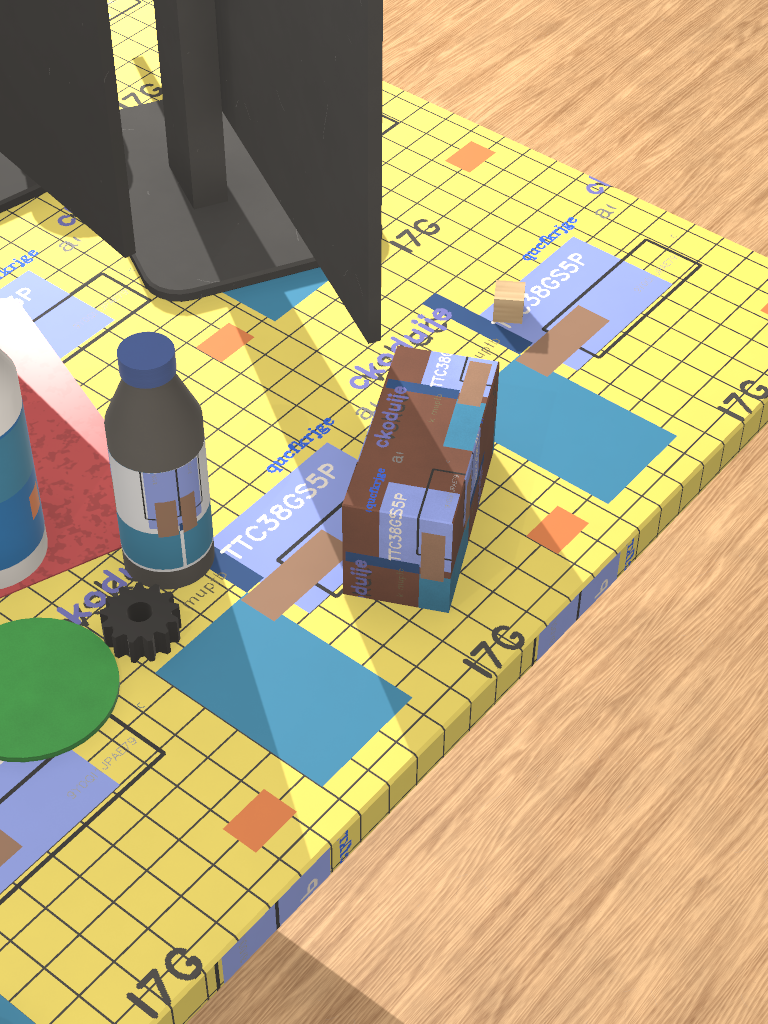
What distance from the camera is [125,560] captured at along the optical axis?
1.07 m

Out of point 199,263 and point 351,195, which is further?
point 199,263

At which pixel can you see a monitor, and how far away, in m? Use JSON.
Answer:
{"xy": [292, 132], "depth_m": 1.116}

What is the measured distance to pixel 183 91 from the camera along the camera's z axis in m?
1.23

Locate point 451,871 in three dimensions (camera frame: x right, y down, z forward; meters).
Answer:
(0.063, 0.336, 1.747)

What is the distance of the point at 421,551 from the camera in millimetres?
1023

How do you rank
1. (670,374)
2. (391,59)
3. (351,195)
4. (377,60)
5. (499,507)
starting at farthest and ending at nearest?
(391,59) > (670,374) > (499,507) > (351,195) > (377,60)

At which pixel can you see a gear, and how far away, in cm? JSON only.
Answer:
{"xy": [141, 622], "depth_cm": 102.6}

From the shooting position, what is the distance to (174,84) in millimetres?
1246

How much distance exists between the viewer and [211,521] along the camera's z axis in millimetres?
1061

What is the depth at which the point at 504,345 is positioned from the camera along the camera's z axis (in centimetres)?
121.4

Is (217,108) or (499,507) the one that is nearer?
(499,507)

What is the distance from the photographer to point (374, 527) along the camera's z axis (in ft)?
3.34

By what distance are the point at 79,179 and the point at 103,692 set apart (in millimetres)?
320

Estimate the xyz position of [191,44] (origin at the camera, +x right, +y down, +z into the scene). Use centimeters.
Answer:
(-12.4, -30.1, 120.4)

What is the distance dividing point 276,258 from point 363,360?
10.9cm

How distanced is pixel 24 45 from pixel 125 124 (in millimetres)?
271

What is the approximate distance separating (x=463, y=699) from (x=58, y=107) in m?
0.42

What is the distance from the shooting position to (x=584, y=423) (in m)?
1.16
